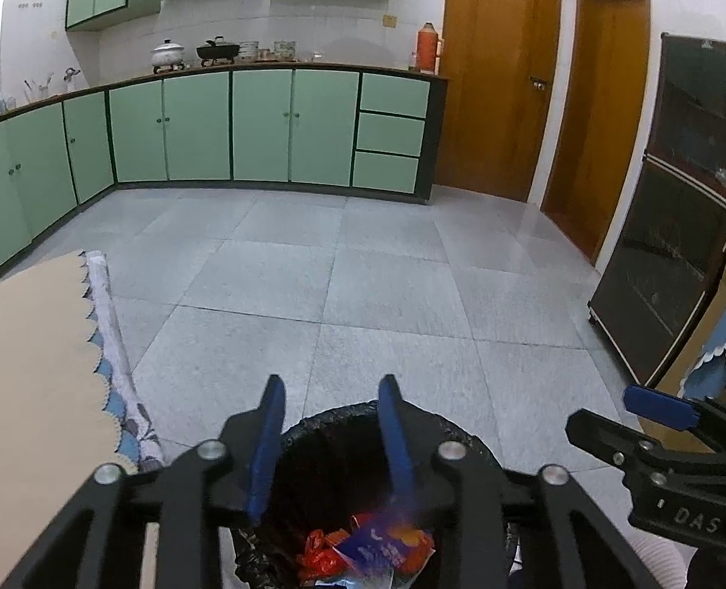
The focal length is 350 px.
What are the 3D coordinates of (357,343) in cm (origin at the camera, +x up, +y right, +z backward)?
(-14.1, -1.5, -101.4)

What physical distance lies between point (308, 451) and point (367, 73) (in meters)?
1.817

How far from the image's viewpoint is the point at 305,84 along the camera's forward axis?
64.49 inches

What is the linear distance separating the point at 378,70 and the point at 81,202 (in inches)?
75.94

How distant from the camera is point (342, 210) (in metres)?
1.820

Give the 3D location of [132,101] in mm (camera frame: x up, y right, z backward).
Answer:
(1251, -1426, -1615)

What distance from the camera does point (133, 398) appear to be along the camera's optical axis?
19.0 centimetres

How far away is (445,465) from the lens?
76mm

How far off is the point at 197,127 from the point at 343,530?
212.1 centimetres

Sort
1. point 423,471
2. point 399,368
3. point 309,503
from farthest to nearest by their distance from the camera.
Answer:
1. point 399,368
2. point 309,503
3. point 423,471

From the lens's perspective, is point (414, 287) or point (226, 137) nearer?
point (414, 287)

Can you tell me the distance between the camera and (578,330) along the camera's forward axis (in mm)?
1191

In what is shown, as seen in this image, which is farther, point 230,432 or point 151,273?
point 151,273

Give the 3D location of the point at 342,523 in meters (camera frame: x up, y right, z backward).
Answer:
(-0.375, -0.027, -0.486)

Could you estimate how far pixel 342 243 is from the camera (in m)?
1.511

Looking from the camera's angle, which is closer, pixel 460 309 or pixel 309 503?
pixel 309 503

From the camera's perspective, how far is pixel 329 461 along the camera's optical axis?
0.452m

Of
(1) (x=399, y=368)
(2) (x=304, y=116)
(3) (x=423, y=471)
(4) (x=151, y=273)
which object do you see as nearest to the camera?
(3) (x=423, y=471)

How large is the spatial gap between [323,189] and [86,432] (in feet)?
6.490

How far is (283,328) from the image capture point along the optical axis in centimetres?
102.2

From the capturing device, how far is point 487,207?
86.42 inches

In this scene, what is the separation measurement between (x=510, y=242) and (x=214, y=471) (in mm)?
1927

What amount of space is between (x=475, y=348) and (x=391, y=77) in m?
1.441
